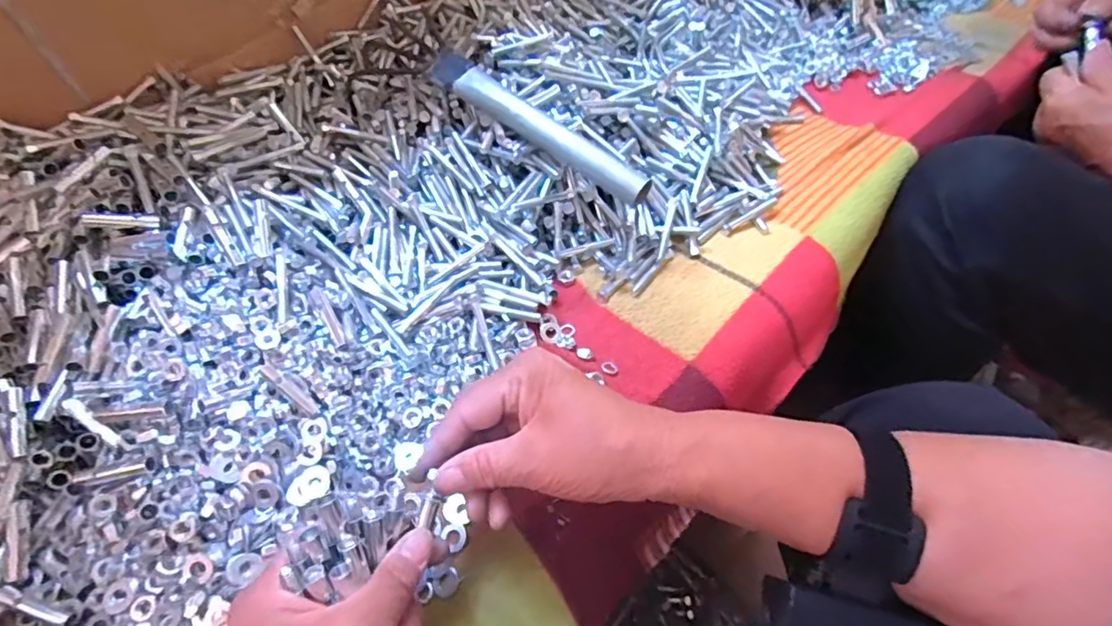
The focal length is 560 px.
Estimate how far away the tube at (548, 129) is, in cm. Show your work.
Opposite edges: (436, 61), (645, 196)
True size ≈ 19.7 cm
Apparent size = √((645 − 436)² + (196 − 61)²) = 249 px
Depth = focal length × true size ÷ apparent size = 560 × 19.7 ÷ 249 = 44.3 cm
